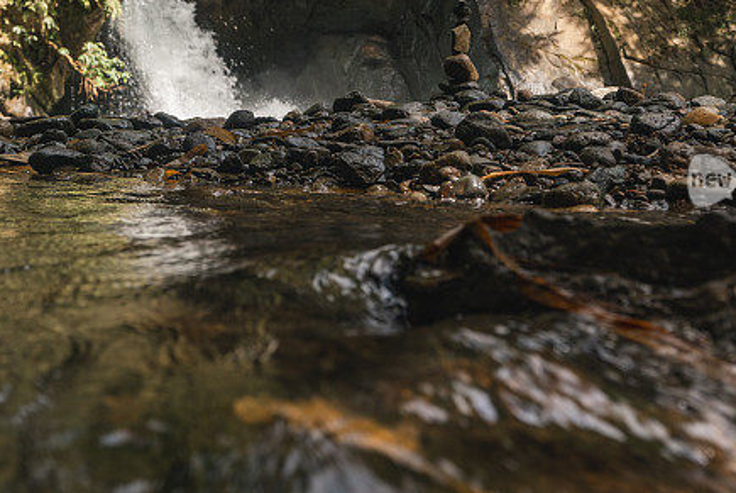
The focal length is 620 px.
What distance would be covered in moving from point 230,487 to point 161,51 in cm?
1230

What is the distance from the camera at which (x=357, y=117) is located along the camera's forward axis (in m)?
6.51

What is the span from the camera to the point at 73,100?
408 inches

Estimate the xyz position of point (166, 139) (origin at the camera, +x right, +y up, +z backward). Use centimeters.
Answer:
(-194, 105, -599)

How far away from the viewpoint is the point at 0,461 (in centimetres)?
88

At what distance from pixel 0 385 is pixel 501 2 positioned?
9660 mm

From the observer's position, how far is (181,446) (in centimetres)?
92

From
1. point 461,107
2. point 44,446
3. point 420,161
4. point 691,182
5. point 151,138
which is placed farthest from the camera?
point 461,107

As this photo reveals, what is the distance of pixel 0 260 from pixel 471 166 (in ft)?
10.9

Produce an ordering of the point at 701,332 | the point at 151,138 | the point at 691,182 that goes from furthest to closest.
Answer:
1. the point at 151,138
2. the point at 691,182
3. the point at 701,332

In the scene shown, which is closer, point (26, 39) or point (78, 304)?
point (78, 304)

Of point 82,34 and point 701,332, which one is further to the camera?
point 82,34

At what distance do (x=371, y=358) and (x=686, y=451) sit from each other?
54cm

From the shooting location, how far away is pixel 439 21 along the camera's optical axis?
34.6 ft

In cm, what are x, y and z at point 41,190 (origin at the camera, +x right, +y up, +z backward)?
(-204, 37, -394)

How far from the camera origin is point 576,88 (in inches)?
311

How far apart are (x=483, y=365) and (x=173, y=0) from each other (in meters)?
12.8

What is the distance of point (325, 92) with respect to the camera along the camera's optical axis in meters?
12.2

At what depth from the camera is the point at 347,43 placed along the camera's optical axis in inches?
480

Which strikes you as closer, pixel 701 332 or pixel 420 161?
pixel 701 332

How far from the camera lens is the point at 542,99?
295 inches

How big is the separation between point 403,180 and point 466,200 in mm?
641

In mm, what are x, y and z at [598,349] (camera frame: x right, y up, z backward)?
(458, -199, -1245)
